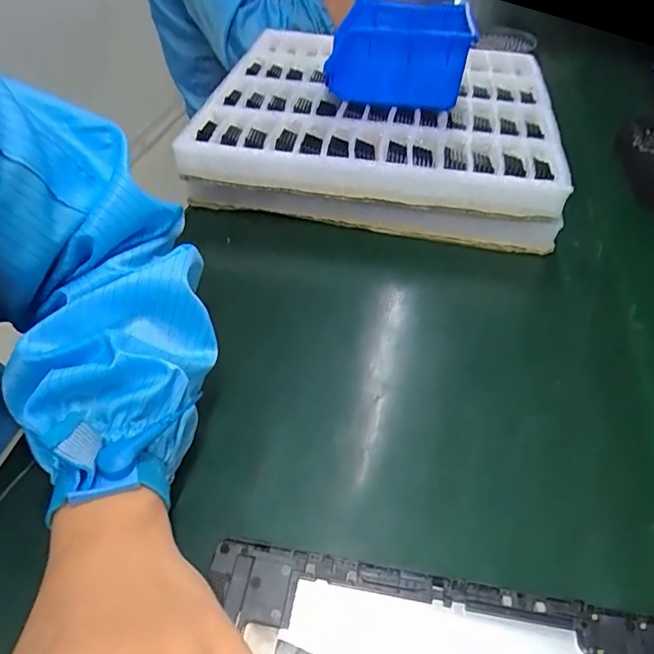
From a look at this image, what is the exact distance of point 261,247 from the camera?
0.489m

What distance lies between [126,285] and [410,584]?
0.690ft

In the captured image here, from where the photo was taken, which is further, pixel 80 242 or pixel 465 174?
pixel 465 174

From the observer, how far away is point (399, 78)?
0.576m

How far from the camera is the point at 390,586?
0.252 meters

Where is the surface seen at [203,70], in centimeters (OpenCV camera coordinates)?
(-19.4, -40.3, 82.3)

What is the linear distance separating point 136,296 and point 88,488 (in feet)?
0.337

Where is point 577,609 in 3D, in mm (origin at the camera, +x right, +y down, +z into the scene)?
(117, 132, 245)

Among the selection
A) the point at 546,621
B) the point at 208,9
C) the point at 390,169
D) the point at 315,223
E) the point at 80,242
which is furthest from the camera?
the point at 208,9

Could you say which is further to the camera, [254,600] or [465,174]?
[465,174]

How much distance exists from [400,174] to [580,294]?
207mm

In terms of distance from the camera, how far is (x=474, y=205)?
1.395ft

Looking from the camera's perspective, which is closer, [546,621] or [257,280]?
[546,621]

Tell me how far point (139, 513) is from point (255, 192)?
0.299m

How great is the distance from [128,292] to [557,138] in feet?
1.242

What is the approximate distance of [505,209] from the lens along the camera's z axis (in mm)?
425

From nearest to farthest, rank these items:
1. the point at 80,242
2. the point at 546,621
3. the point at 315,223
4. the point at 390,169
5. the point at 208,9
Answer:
1. the point at 546,621
2. the point at 80,242
3. the point at 390,169
4. the point at 315,223
5. the point at 208,9

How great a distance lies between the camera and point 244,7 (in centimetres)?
65.4

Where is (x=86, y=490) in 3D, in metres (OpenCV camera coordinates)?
(-0.105, 0.071, 0.229)

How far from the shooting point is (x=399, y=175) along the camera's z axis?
1.377 ft

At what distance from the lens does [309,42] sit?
601mm

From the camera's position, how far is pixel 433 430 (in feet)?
1.427

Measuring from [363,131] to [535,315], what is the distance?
0.770 ft
